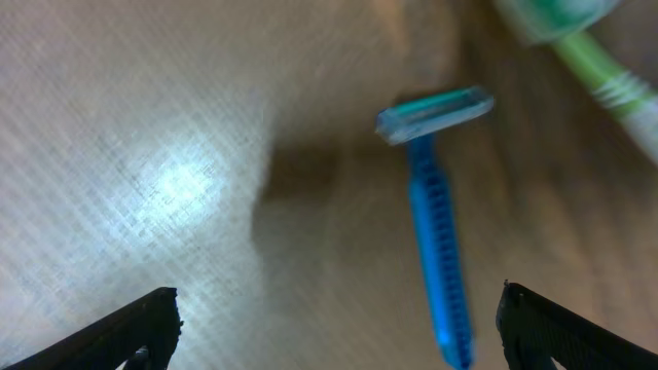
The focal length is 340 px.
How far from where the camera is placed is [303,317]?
14.3 centimetres

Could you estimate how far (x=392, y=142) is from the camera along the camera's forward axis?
0.126 metres

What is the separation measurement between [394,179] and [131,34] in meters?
0.108

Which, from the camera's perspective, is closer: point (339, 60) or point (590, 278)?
point (339, 60)

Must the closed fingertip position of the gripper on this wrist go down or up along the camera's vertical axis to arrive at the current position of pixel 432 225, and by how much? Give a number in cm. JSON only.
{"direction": "up", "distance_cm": 1.9}

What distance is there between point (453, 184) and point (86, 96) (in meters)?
0.141

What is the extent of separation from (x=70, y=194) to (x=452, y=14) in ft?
0.515

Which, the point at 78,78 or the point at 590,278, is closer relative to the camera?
the point at 78,78

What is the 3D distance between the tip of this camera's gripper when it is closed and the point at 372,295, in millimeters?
51

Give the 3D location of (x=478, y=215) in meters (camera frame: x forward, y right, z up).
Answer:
(0.134, 0.059, -0.012)

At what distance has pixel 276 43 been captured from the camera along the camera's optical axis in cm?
11.7

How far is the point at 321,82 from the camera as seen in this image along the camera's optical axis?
12.1cm

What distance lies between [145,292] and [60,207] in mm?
47

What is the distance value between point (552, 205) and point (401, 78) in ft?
0.265

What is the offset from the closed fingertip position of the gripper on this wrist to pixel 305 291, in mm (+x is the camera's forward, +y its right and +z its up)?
(45, -10, -11)

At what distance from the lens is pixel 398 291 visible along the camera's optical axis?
14.1 centimetres

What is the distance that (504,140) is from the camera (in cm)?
12.8

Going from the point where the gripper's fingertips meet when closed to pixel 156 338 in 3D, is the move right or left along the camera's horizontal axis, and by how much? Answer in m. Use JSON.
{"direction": "left", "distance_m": 0.043}

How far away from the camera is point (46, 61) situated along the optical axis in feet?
0.381

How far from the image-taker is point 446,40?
119mm

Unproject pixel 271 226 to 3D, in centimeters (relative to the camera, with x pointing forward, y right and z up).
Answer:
(13.3, -2.4, -1.6)

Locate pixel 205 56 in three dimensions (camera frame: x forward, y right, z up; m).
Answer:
(0.117, -0.045, 0.046)

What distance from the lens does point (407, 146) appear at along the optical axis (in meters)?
0.126

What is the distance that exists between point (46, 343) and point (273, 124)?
0.136 m
